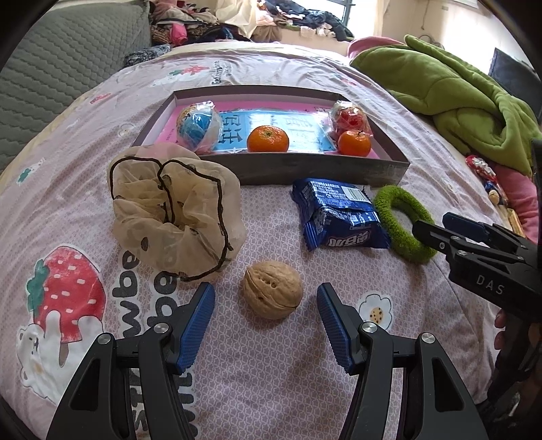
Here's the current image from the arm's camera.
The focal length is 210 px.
Determine whether the blue snack packet at column 338, row 213 is located at a distance greater than 300 millimeters from the camera.

no

I want to know how far the walnut at column 272, row 290 is from the camera.

The camera is 104 millimeters from the walnut at column 272, row 290.

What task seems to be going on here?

A gripper seems to be picking up or setting down a walnut on a bed.

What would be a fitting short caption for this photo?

Gripper reaching for a walnut on a bed

Please report the distance between the lens and the grey tray at column 322, row 169.

About 180 millimeters from the camera.

Does the camera see the spot at pixel column 400, row 179 from a shorter distance than the spot at pixel column 226, row 278?

no

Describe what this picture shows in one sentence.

A gripper's black fingers are around a walnut on a patterned bedsheet, with a mesh bag, a blue packet, a green ring-shaped band and a tray of small items nearby, and another black gripper at the right.

